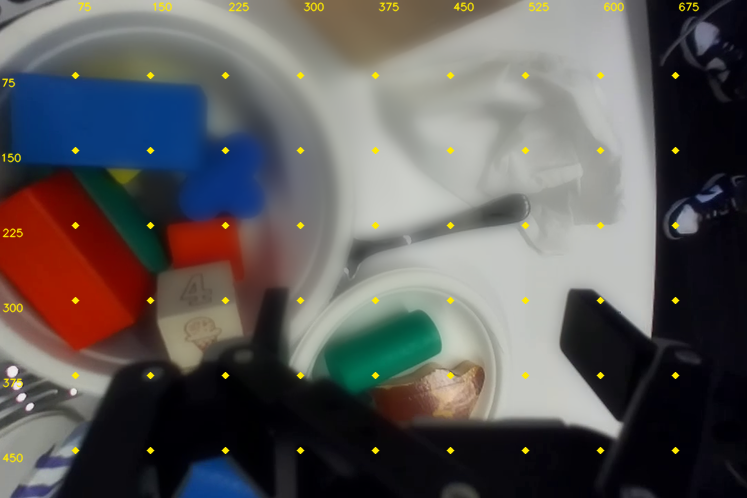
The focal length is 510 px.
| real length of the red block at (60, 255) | 6 cm |
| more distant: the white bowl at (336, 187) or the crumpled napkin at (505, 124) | the crumpled napkin |
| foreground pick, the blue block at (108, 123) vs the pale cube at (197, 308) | the blue block |
